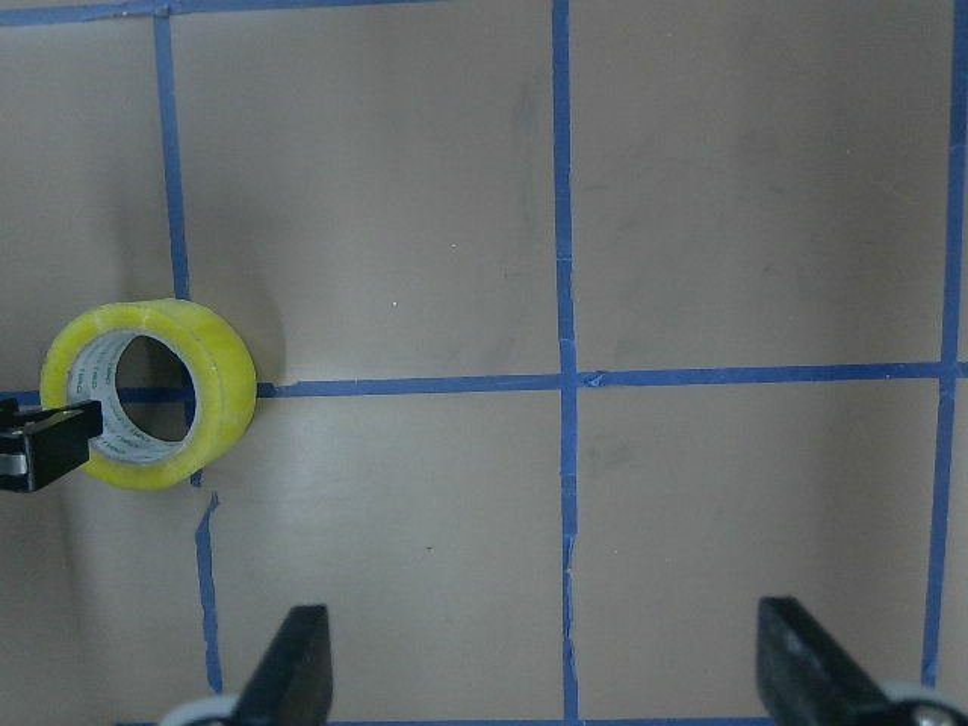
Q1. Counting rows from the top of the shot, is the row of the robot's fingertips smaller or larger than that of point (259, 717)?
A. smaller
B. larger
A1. A.

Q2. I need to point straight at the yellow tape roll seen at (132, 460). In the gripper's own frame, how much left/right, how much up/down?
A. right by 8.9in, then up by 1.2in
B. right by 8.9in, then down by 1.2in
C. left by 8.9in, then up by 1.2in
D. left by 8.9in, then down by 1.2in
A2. D.

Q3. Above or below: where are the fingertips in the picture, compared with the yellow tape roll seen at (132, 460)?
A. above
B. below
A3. B.

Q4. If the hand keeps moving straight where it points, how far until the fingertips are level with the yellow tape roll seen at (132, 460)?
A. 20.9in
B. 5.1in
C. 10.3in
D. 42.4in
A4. C.

